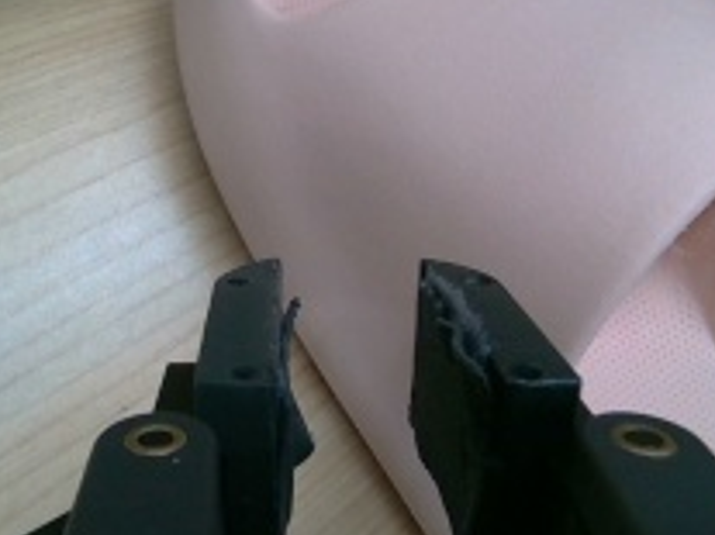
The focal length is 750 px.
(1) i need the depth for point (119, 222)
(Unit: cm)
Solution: 15.9cm
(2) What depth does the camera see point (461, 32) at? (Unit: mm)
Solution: 144mm
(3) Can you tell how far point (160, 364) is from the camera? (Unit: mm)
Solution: 152mm
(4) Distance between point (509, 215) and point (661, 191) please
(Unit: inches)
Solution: 0.9in
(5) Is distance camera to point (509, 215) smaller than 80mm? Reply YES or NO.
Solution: NO
